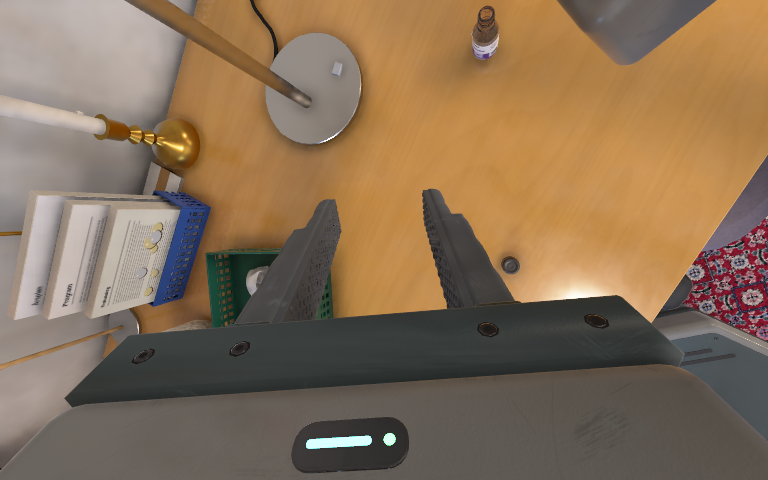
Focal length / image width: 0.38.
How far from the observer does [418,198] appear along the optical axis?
469 mm

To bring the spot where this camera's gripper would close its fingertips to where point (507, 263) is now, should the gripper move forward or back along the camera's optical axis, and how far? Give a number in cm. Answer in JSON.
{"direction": "forward", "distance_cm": 21.8}

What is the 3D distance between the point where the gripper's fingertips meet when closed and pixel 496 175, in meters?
0.287

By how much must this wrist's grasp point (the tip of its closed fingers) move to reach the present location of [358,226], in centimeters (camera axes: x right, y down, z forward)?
(-3.9, -0.3, 29.4)

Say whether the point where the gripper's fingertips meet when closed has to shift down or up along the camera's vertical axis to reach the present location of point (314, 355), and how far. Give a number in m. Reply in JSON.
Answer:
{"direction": "down", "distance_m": 0.045}

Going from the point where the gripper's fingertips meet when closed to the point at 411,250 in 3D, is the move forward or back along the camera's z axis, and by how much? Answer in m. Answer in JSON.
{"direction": "forward", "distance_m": 0.272}

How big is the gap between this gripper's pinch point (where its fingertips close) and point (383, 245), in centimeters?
28.6

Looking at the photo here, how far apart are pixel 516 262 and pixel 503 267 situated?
18mm

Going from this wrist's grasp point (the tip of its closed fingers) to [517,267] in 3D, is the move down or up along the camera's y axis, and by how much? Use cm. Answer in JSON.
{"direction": "down", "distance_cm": 5.7}

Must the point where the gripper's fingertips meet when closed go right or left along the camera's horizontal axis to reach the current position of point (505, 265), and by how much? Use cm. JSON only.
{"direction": "right", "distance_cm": 16.9}

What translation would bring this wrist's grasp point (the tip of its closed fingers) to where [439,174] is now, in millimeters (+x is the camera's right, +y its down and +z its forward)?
(84, -77, 250)

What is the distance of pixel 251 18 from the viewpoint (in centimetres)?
52.2

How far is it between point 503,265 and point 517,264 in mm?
18

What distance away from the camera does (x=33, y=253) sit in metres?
0.408

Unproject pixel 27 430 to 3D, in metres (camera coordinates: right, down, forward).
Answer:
(-0.734, 0.392, 0.639)

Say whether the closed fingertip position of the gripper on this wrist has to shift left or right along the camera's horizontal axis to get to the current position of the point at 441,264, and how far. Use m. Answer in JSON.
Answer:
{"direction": "right", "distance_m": 0.028}

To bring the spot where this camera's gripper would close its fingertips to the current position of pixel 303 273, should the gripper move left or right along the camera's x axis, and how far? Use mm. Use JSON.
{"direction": "left", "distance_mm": 30}

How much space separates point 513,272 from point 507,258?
2.0cm

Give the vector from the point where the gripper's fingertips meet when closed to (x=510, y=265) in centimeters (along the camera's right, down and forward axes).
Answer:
(17.5, 5.4, 21.7)

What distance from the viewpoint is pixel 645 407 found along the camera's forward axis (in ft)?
0.167
